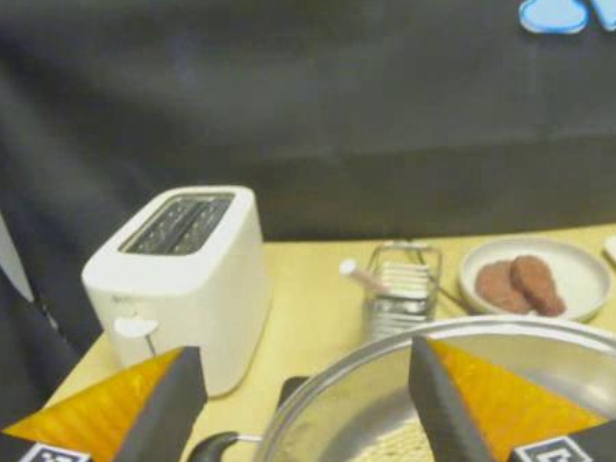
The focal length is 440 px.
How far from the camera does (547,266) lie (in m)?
0.592

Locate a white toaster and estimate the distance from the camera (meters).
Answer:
[180,280], 0.355 meters

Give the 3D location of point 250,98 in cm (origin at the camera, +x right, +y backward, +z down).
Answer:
(-8.8, -62.6, -22.5)

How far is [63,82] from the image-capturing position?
61.5cm

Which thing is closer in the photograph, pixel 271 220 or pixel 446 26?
pixel 446 26

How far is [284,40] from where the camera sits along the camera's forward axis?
57.8cm

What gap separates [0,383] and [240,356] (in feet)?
1.787

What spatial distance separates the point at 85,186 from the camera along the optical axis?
28.20 inches

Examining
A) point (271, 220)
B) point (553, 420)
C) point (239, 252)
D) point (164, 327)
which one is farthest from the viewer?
point (271, 220)

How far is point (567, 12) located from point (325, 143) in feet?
1.532

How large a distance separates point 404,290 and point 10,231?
790 millimetres

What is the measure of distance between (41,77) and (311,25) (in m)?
0.475

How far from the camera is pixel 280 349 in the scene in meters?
0.514

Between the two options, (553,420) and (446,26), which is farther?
(446,26)

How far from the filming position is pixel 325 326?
1.810ft

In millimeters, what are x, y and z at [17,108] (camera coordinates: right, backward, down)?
(-526, -630, -229)

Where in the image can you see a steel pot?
(364, 429)

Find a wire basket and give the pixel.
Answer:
(402,282)

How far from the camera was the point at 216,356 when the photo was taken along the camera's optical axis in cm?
40.4

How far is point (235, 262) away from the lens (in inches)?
17.44
